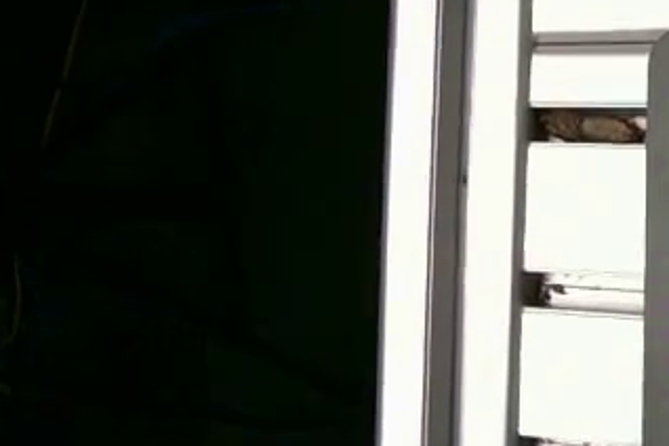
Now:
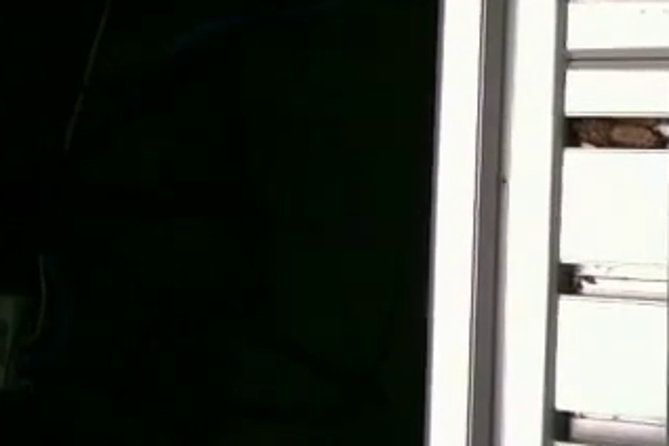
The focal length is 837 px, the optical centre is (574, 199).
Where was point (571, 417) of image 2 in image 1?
[537, 443]
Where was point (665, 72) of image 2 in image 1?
[642, 57]
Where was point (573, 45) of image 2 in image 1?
[539, 27]
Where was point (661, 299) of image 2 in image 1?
[637, 312]
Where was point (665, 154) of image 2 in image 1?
[641, 149]
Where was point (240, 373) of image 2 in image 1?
[220, 377]
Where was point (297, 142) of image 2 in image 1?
[279, 140]
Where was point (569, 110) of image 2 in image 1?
[534, 100]
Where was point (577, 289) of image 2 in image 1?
[544, 300]
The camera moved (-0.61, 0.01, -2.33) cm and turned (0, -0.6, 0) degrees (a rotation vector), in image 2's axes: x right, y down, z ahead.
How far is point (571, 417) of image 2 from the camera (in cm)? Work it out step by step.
Match in image 1: (537, 443)
Lens distortion: small
Corrected for the turn = (537, 443) rotated by (0, 0.6, 0) degrees = (546, 443)
Parallax in y = 443 - 417 = 26 px
Pixels from centre = 443 - 199 = 244 px
Depth = (focal length * move down - pixels from centre * move ahead) / parallax = (837 * 0.01 - 244 * (-2.33)) / 26 = (8.37 - (-568.52)) / 26 = 576.89 / 26 = 22.2 cm
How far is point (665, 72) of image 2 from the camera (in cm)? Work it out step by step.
Match in image 1: (642, 57)
Lens distortion: small
Corrected for the turn = (642, 57) rotated by (0, 0.6, 0) degrees = (651, 57)
Parallax in y = 57 - 72 = -15 px
Pixels from centre = 57 - 199 = -142 px
Depth = (focal length * move down - pixels from centre * move ahead) / parallax = (837 * 0.01 - (-142) * (-2.33)) / (-15) = (8.37 - 330.86) / (-15) = -322.49 / (-15) = 21.5 cm
